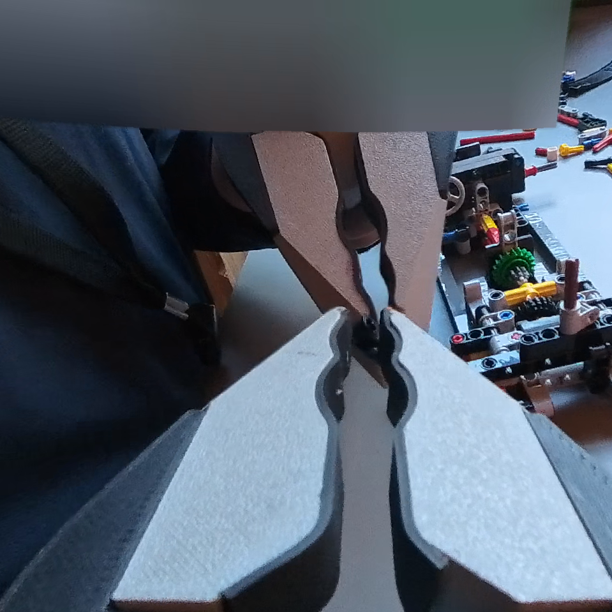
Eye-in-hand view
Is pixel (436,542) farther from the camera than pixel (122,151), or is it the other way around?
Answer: Pixel (122,151).
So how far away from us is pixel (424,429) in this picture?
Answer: About 8.8 centimetres.
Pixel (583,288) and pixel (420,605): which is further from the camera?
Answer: Pixel (583,288).
